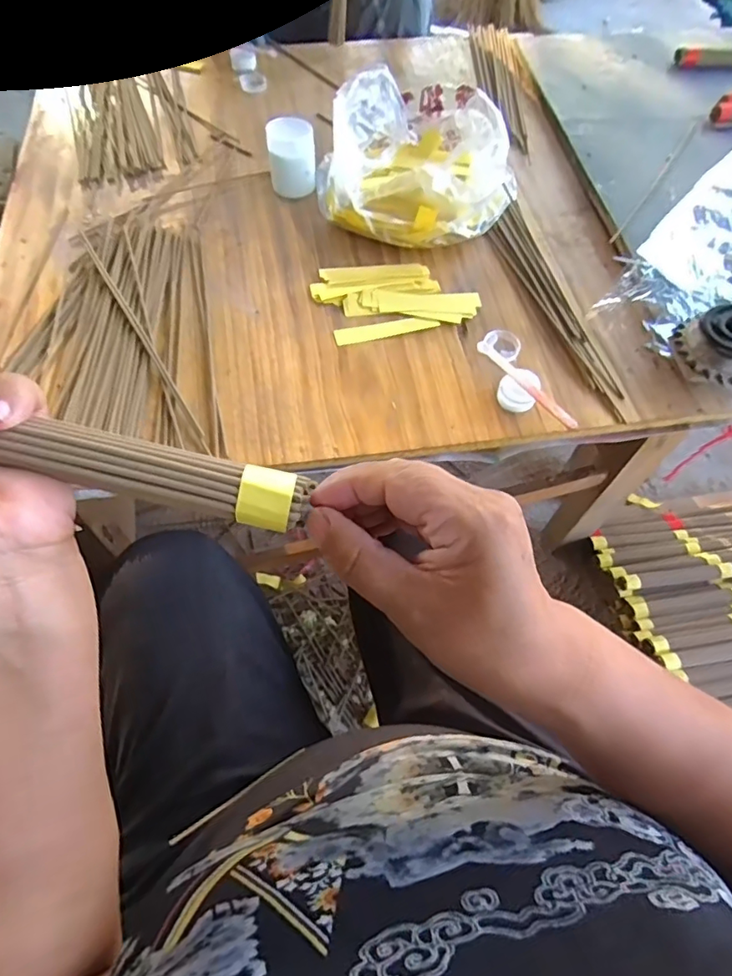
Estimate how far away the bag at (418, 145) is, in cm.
62.8
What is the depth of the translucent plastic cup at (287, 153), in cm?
64.3
